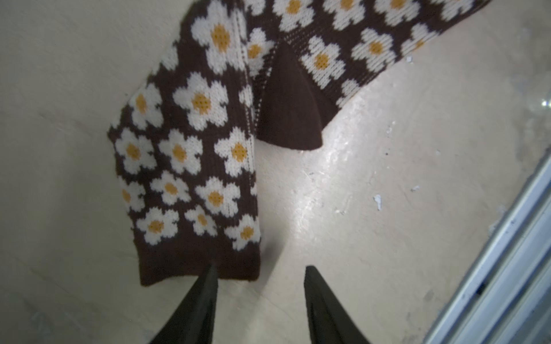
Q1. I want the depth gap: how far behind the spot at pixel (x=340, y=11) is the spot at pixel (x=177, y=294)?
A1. 1.0 inches

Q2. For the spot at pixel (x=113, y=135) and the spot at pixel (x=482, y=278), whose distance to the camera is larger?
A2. the spot at pixel (x=482, y=278)

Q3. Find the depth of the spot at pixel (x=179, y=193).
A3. 4.0 inches

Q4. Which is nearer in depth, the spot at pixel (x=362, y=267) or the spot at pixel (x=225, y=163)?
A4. the spot at pixel (x=225, y=163)

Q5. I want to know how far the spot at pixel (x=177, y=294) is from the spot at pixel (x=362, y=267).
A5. 4.6 inches

